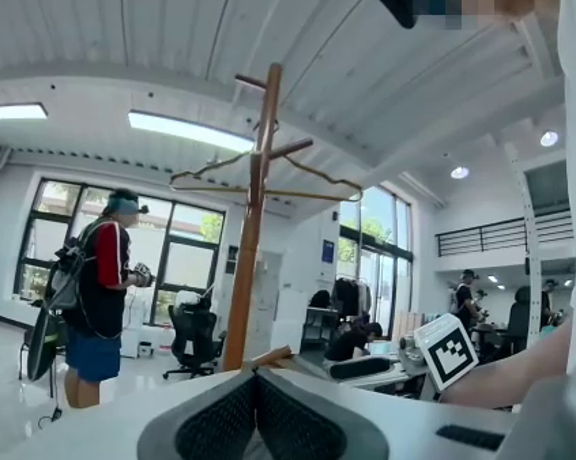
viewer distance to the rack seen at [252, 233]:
34.2 centimetres.
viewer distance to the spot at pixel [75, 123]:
172.1 centimetres.
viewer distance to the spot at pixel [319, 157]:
265.8 centimetres.
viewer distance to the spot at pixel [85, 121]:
175.1 centimetres.
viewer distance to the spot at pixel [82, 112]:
161.1 centimetres.
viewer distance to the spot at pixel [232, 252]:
290.9 centimetres.
